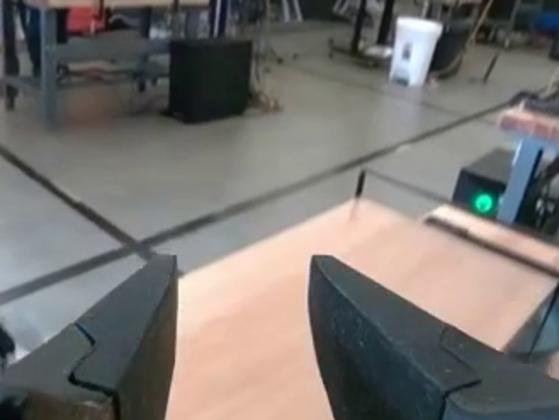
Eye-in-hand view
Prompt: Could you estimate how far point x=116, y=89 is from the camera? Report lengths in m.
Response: 4.498 metres.

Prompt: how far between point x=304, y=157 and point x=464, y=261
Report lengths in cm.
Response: 327.2 centimetres.

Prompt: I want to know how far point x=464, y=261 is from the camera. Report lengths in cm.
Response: 51.1 centimetres.

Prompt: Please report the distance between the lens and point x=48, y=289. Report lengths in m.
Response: 2.019 metres.

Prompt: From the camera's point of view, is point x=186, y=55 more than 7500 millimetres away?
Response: No.

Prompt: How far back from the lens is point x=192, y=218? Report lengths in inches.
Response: 108.5 inches.

